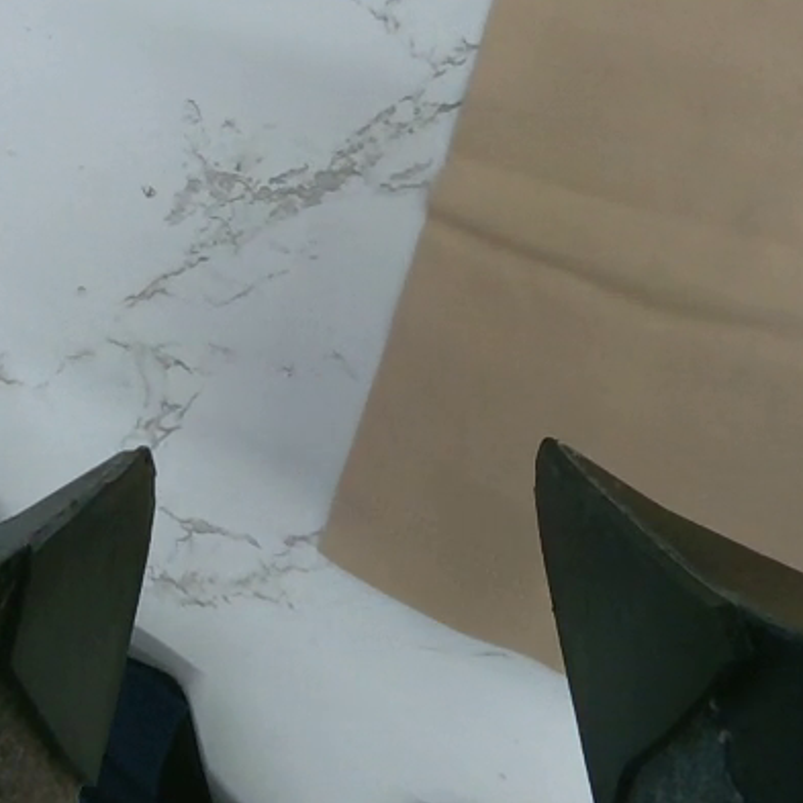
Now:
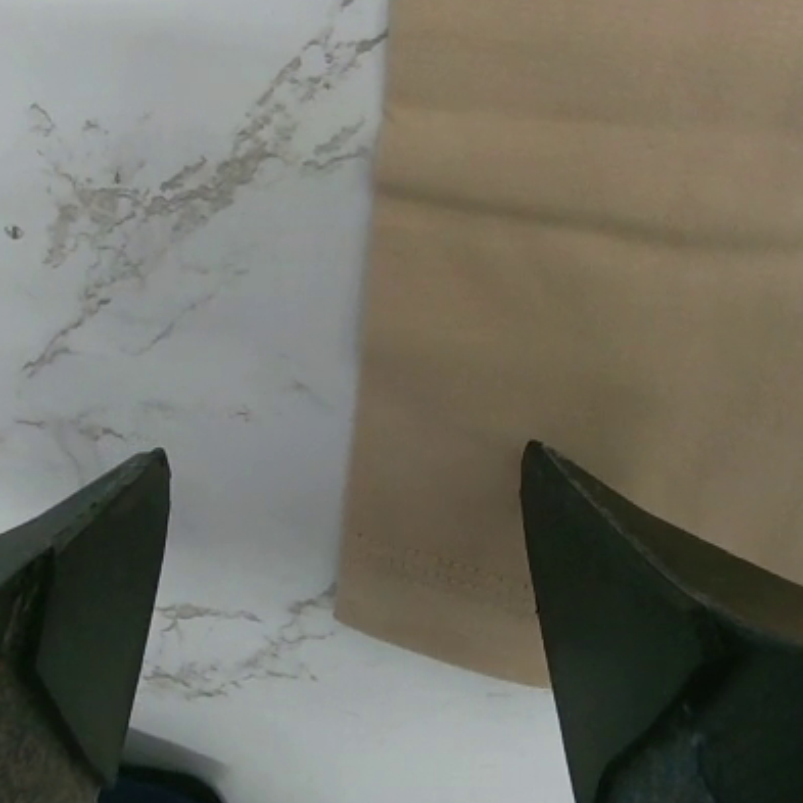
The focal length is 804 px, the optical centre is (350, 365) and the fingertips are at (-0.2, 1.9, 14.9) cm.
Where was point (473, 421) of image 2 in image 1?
[463, 407]
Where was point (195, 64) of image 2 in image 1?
[317, 95]
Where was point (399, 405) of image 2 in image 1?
[409, 384]
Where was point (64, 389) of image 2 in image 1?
[153, 322]
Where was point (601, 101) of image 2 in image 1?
[606, 183]
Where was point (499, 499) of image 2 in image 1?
[473, 476]
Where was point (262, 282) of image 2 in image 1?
[327, 268]
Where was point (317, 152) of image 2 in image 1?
[392, 178]
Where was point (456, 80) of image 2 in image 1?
[504, 146]
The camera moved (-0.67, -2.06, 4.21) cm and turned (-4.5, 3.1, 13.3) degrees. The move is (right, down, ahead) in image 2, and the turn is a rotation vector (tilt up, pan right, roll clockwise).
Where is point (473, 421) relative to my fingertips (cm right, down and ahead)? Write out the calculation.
Same point in image 1: (463, 407)
Lens distortion: small
Without the rotation = (463, 407) rotated by (4.5, -3.1, -13.3) degrees = (419, 322)
Shift in y = 322 - 421 = -99 px
Pixels from centre = 322 - 365 = -43 px
Depth = (focal length · move down - pixels from centre · move ahead) / shift = (804 · (-2.06) - (-43) · 4.21) / (-99) = (-1656.24 - (-181.03)) / (-99) = -1475.21 / (-99) = 14.9 cm
Right of the camera = (x - centre x) · depth / focal length = (473 - 350) · 14.9 / 804 = 2.3 cm
Down from the camera = (y - centre y) · depth / focal length = (421 - 365) · 14.9 / 804 = 1.0 cm
Offset = (right, down, depth) - fingertips = (2.3, 1.0, 14.9) - (-0.2, 1.9, 14.9) = (2.5, -0.9, 0.0) cm
Between the fingers? maybe
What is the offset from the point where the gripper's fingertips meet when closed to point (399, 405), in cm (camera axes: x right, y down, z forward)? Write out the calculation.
Same point in image 1: (409, 384)
Lens distortion: small
Without the rotation = (409, 384) rotated by (4.5, -3.1, -13.3) degrees = (361, 312)
Shift in y = 312 - 405 = -93 px
Pixels from centre = 312 - 365 = -53 px
Depth = (focal length · move down - pixels from centre · move ahead) / shift = (804 · (-2.06) - (-53) · 4.21) / (-93) = (-1656.24 - (-223.13)) / (-93) = -1433.11 / (-93) = 15.4 cm
Right of the camera = (x - centre x) · depth / focal length = (399 - 350) · 15.4 / 804 = 0.9 cm
Down from the camera = (y - centre y) · depth / focal length = (405 - 365) · 15.4 / 804 = 0.8 cm
Offset = (right, down, depth) - fingertips = (0.9, 0.8, 15.4) - (-0.2, 1.9, 14.9) = (1.1, -1.1, 0.5) cm
Between the fingers? maybe
